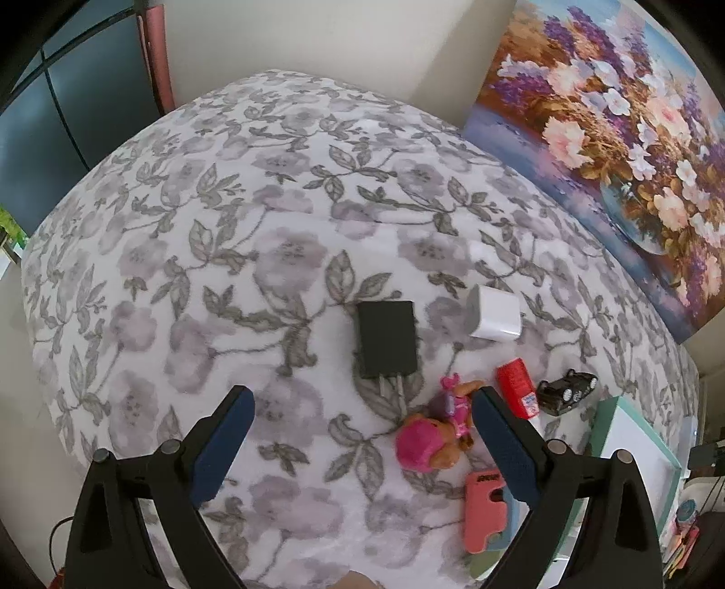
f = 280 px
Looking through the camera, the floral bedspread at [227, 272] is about 22.4 centimetres away.
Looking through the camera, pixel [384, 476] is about 17.4 centimetres away.
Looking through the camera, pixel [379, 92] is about 43.8 centimetres away.
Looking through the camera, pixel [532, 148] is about 31.0 centimetres away.
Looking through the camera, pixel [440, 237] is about 25.8 centimetres away.
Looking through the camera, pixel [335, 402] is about 19.3 centimetres away.
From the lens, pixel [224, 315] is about 20.9 centimetres away.
